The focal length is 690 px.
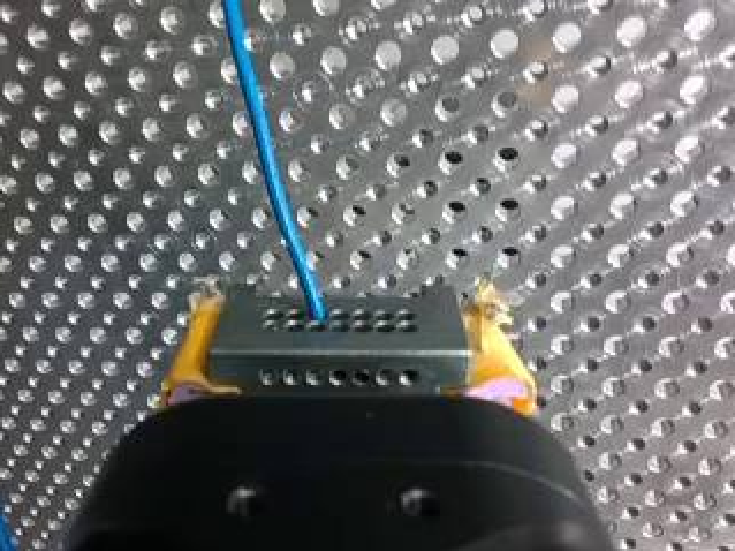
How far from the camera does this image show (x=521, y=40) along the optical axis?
235 mm

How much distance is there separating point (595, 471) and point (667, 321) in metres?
0.082

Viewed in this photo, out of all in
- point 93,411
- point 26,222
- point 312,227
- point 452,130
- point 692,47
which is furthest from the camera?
point 93,411

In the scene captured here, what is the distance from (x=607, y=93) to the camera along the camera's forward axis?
23.7cm

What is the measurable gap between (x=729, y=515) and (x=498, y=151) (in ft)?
0.642

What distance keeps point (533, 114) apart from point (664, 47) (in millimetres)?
44

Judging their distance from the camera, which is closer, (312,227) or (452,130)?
(452,130)

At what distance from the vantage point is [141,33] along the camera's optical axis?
261mm

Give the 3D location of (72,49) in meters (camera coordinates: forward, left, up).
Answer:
(0.270, 0.116, 0.089)

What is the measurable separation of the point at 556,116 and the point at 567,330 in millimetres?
88

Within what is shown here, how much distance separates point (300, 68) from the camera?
25.4cm

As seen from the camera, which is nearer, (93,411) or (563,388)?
(563,388)

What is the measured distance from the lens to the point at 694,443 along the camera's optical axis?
0.297 meters

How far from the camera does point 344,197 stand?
275 millimetres

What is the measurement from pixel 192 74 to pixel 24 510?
0.314 meters

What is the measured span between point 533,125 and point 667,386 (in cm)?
12.2

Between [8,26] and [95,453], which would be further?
[95,453]

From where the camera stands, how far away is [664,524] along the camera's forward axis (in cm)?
32.0

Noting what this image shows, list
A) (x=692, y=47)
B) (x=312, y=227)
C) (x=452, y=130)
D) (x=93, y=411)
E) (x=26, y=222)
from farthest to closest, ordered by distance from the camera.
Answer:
(x=93, y=411) → (x=26, y=222) → (x=312, y=227) → (x=452, y=130) → (x=692, y=47)

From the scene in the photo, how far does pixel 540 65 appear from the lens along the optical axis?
0.240m

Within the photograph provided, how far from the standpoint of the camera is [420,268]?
0.283 m

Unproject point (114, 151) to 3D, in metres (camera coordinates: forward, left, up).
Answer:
(0.287, 0.107, 0.052)

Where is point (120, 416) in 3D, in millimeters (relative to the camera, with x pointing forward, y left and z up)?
(366, 133, -76)
